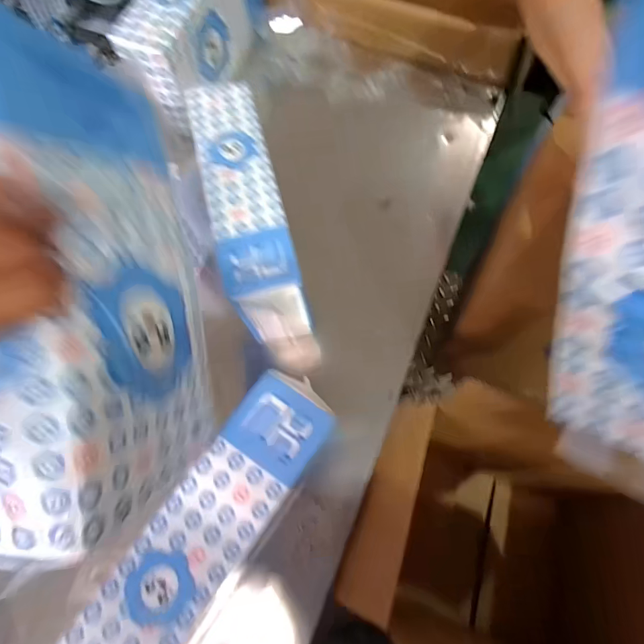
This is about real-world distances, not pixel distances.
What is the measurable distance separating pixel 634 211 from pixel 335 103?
2.318 feet

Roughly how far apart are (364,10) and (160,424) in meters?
0.824

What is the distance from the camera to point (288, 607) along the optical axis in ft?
1.584

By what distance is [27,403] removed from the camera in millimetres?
199

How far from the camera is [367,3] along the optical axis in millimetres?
743

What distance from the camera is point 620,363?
242 millimetres

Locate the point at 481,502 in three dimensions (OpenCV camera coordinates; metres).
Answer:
(0.312, 0.352, 0.756)

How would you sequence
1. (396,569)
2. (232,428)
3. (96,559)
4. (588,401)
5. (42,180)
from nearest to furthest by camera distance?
(42,180)
(588,401)
(232,428)
(396,569)
(96,559)

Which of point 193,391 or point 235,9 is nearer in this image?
point 193,391

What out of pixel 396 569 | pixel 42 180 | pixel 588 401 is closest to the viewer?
pixel 42 180

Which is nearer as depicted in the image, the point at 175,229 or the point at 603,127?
the point at 603,127

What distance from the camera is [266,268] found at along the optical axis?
17.97 inches

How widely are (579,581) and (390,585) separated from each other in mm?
428

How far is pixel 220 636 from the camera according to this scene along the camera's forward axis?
0.475 m

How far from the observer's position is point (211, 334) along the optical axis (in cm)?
55.8

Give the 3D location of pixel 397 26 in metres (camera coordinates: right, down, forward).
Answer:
(0.144, -0.553, 0.742)

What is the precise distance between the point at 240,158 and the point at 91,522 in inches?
16.71

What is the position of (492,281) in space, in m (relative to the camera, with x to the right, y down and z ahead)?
(0.253, -0.060, 0.575)

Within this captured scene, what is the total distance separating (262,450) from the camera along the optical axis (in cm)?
38.5

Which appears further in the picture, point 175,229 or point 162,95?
point 162,95

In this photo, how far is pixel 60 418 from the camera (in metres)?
0.206

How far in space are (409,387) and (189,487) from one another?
0.566 m

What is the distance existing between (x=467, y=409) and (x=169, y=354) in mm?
447
